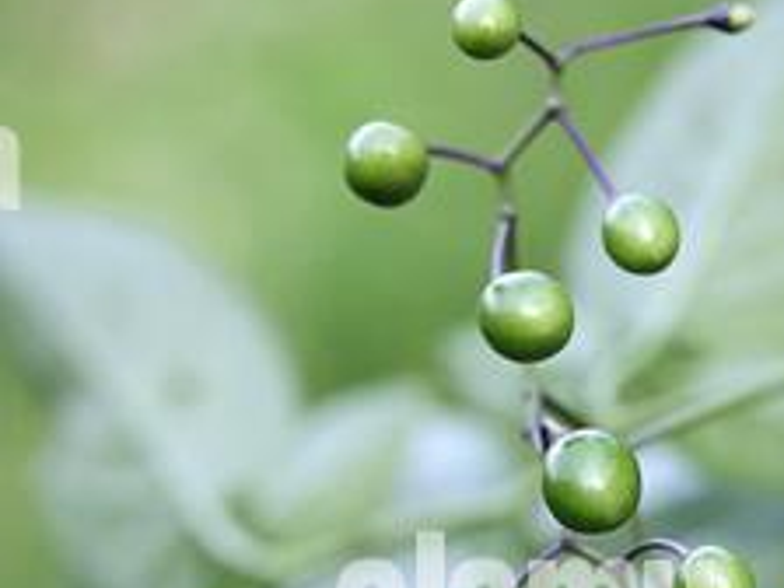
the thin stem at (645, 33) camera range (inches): 12
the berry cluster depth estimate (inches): 11
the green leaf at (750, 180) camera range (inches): 14
